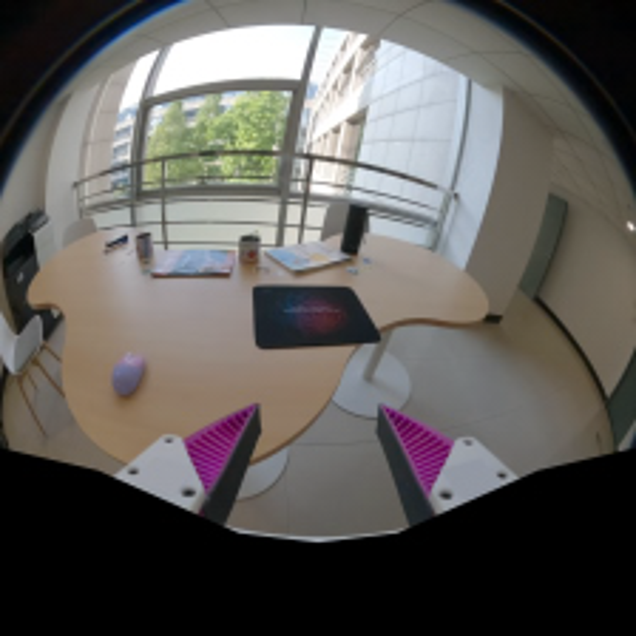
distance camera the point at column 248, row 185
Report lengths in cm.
184.9 cm
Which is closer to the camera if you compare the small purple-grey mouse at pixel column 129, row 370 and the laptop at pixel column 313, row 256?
the small purple-grey mouse
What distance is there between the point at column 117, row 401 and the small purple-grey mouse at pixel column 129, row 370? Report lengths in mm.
68 mm
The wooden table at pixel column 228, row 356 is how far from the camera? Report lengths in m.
0.473 m
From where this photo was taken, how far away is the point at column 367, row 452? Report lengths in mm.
1065 mm
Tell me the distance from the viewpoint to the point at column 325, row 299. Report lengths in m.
0.690 m
